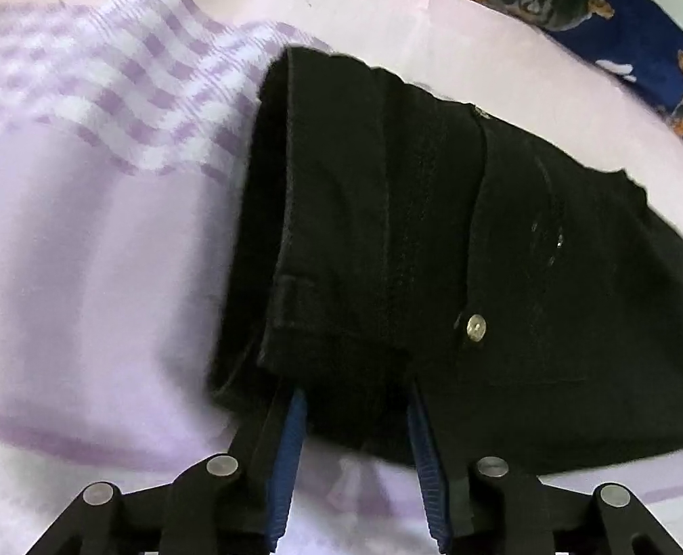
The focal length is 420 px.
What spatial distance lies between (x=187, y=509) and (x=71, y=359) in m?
0.131

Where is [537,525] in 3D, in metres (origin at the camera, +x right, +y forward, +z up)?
(0.035, 0.060, -0.045)

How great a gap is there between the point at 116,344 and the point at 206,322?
0.144ft

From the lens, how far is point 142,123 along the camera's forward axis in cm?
20.1

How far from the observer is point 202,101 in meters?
0.218

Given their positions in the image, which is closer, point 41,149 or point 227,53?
point 41,149

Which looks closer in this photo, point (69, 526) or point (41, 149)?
point (69, 526)

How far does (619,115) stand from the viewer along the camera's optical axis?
1.287ft

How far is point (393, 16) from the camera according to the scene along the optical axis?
310 mm

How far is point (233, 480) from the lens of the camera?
0.075 metres

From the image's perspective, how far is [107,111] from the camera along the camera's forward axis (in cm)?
19.3

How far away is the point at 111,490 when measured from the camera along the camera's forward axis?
69mm

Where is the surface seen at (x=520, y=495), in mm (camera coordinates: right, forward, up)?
(35, 68, -43)

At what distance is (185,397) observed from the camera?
0.554 feet

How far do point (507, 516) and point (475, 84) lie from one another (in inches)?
13.03

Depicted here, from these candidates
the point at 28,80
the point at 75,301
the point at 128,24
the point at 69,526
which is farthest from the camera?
the point at 128,24

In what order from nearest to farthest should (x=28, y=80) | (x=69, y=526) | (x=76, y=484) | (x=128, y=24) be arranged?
(x=69, y=526) → (x=76, y=484) → (x=28, y=80) → (x=128, y=24)

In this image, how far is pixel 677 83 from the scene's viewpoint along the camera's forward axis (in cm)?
38.2

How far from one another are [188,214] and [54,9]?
0.721 feet

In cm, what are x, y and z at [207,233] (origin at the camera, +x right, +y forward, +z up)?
(-6.6, 19.6, 2.2)

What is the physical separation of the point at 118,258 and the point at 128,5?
19.0 cm

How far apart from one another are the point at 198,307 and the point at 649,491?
0.340m

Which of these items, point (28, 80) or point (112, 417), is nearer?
point (112, 417)
